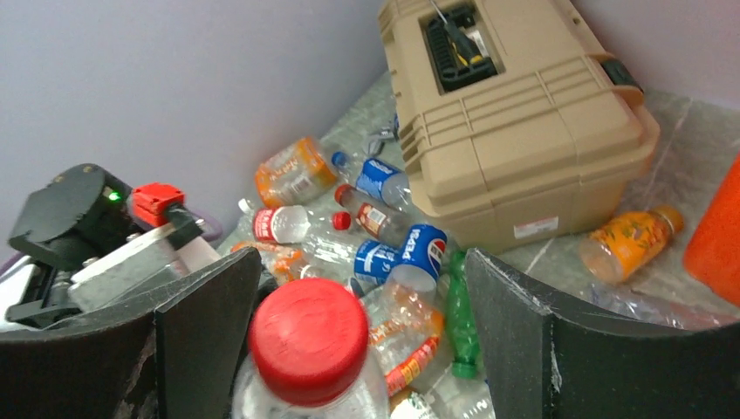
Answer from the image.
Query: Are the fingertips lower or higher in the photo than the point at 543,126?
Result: Lower.
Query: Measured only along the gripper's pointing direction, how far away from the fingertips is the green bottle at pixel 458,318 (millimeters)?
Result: 119 millimeters.
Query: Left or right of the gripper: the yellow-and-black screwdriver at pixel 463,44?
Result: Right.
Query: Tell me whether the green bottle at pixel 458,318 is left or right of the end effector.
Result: Right.
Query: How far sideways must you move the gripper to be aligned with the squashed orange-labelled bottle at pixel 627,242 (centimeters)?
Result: 29.1 centimeters right.
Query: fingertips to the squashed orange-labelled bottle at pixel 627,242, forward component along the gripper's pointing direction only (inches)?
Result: 6.5 inches.
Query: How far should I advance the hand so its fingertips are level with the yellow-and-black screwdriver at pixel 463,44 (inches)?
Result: 14.7 inches.
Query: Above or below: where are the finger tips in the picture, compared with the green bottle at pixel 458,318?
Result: Above.
